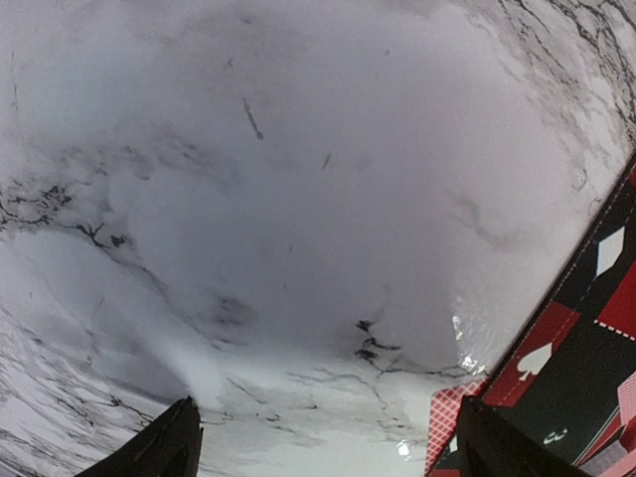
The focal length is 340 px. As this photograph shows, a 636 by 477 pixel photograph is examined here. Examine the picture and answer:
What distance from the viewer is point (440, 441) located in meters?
0.109

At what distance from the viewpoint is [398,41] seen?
5.7cm

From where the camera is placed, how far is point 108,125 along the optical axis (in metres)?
0.061

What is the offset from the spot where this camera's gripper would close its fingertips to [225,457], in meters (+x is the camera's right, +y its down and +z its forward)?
(-0.039, 0.029, 0.016)

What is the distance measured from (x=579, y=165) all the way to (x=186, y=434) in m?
0.132

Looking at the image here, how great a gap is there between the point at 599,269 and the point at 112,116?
0.136 m

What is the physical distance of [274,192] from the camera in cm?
6.9

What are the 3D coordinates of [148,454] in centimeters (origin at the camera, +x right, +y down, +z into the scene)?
(-4.2, 5.0, 6.2)

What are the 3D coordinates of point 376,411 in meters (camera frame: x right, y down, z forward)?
(0.017, 0.054, 0.099)

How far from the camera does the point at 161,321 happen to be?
8.1 cm

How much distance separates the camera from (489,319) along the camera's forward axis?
0.281 ft

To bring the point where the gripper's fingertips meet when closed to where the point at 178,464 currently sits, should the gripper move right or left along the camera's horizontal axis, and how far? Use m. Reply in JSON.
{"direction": "left", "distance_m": 0.044}

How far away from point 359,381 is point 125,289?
70mm

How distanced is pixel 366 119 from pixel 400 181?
0.049 feet

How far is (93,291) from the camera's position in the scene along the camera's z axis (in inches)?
3.04

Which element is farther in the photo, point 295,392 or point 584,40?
point 295,392

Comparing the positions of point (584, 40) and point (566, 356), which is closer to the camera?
point (584, 40)

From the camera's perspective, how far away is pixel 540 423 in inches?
4.26

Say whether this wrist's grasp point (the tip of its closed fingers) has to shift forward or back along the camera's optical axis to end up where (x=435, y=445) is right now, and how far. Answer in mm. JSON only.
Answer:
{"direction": "forward", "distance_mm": 17}

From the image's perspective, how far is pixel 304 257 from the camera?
0.248 feet

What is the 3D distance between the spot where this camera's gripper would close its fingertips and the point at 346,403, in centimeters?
0.8

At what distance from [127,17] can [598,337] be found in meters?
0.167

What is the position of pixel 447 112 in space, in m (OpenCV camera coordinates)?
(0.026, -0.028, 0.063)

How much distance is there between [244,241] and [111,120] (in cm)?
4.2
